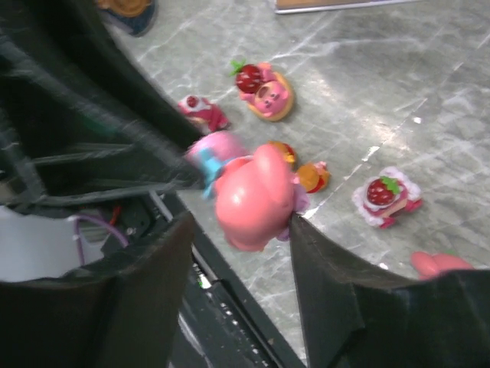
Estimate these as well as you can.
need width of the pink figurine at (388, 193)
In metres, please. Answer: 0.051 metres
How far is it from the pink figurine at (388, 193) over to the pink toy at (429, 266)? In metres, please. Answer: 0.065 metres
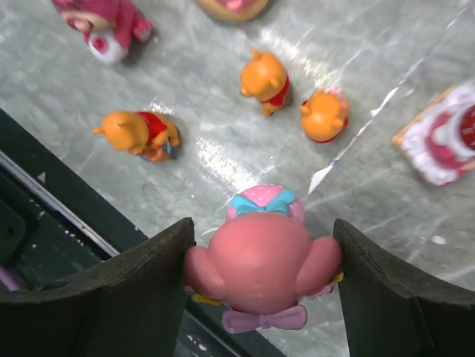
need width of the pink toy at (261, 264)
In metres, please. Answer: 0.040 metres
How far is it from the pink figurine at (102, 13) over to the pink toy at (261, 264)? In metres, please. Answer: 0.182 metres
